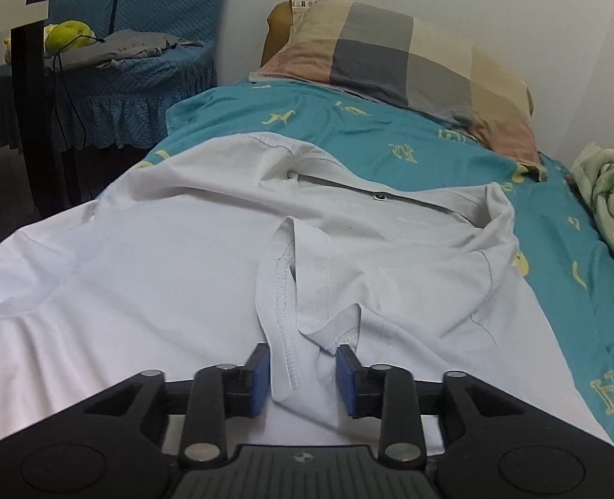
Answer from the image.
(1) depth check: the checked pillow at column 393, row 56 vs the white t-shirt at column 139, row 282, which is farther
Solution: The checked pillow.
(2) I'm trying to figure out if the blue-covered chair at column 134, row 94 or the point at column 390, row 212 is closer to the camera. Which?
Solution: The point at column 390, row 212.
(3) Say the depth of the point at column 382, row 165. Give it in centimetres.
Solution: 41.8 cm.
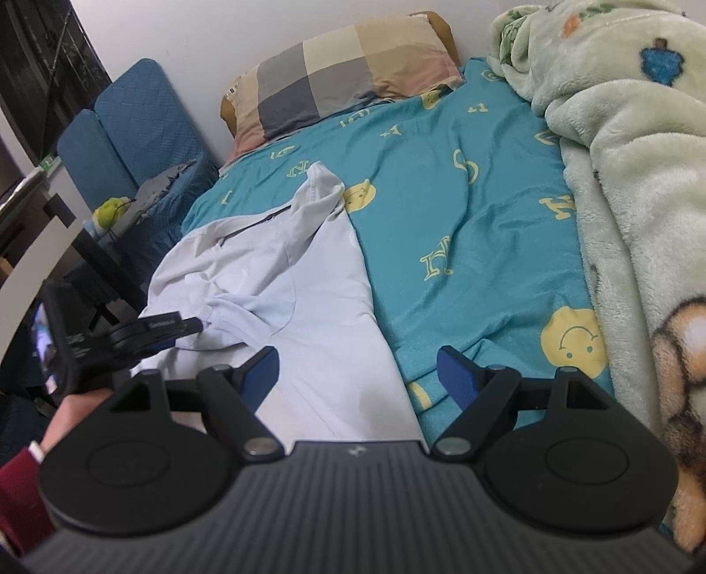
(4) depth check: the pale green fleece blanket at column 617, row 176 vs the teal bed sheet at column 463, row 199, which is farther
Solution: The teal bed sheet.
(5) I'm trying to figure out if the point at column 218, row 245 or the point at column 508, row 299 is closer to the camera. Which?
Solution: The point at column 508, row 299.
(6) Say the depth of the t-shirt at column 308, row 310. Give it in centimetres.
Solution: 32.1 cm.
